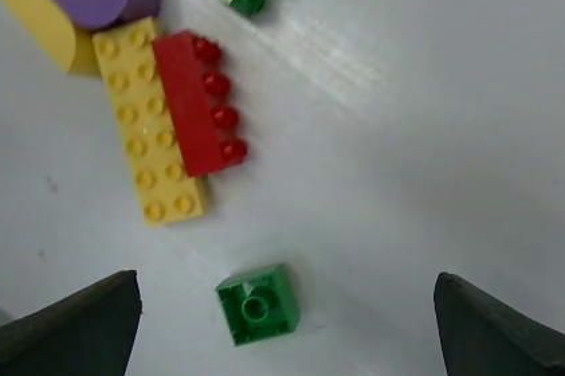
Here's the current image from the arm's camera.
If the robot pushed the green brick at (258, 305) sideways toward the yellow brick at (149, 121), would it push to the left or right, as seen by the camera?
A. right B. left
B
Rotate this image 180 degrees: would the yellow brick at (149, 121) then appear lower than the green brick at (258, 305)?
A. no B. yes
B
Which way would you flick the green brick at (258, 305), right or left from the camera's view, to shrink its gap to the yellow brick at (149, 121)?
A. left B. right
A
